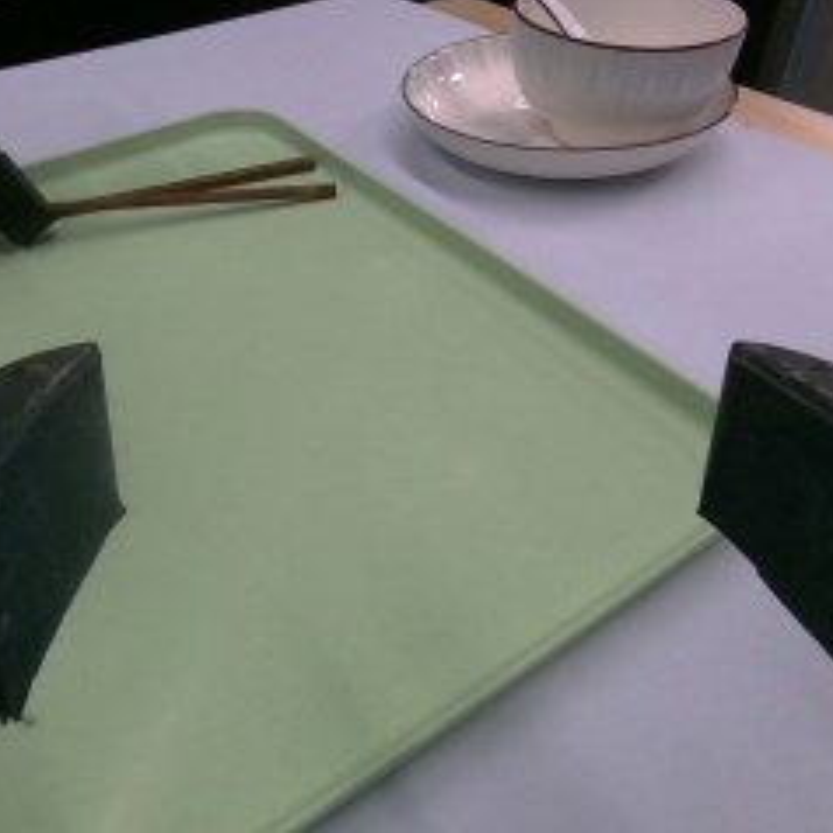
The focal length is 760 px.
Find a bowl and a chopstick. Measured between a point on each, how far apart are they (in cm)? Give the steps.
Bowl: at (624, 82), depth ≈ 35.9 cm
Chopstick: at (208, 190), depth ≈ 39.8 cm
Offset across the image ≈ 20.9 cm
Depth offset = 39.8 - 35.9 = 3.9 cm
Total distance = sqrt(offset across the image^2 + depth offset^2) = sqrt(20.9^2 + 3.9^2) = 21.3 cm
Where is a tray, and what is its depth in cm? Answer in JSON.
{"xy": [411, 453], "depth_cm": 25.8}
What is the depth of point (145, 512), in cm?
24.6
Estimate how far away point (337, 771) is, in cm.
18.2
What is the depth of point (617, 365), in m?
0.282
